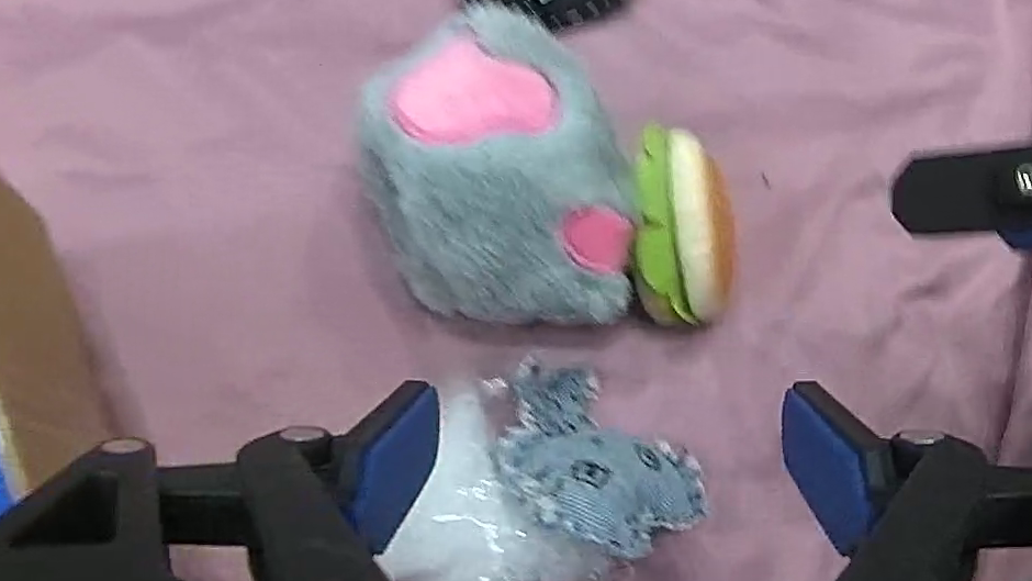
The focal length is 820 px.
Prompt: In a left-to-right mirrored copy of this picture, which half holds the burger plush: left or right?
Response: Left.

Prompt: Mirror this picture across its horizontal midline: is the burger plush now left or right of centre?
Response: Right.

